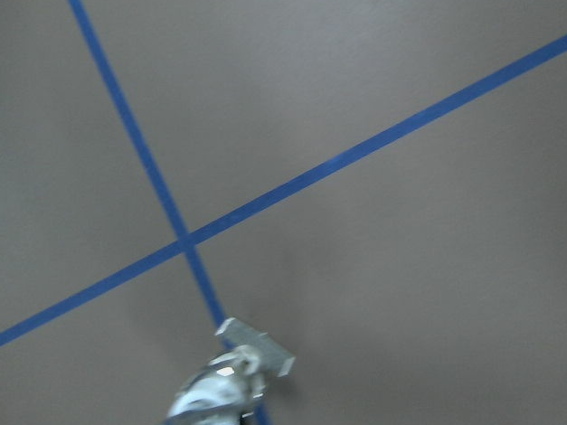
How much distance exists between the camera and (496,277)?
282 mm

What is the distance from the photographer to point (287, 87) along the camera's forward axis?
30.9 centimetres

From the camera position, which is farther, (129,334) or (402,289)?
(129,334)

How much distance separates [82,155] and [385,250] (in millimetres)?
247

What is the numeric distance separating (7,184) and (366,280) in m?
0.30

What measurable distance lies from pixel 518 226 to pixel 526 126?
0.225 ft

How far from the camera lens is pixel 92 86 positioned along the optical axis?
0.33m

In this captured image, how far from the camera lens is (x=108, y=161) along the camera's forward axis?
329 mm

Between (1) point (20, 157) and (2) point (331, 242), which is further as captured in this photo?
(1) point (20, 157)

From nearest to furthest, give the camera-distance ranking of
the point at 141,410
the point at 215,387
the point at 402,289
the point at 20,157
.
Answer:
1. the point at 215,387
2. the point at 402,289
3. the point at 141,410
4. the point at 20,157

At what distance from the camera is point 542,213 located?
27.9cm

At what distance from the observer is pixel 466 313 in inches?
11.19

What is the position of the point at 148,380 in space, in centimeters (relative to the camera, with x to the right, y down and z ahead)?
(-10.2, 12.7, 31.6)

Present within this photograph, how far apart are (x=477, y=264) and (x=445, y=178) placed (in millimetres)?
62

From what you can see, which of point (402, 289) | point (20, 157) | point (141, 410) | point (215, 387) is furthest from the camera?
point (20, 157)

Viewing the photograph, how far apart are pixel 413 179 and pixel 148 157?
19.9 centimetres

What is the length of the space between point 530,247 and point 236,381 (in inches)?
8.25

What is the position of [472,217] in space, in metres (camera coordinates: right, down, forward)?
(0.129, 0.003, 0.286)

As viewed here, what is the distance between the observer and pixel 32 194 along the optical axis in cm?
33.8

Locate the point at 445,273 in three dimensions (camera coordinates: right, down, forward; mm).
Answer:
(111, 42, 287)

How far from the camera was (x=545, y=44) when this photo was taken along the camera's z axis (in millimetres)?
284

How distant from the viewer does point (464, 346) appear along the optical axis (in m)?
0.28

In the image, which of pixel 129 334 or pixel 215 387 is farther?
pixel 129 334
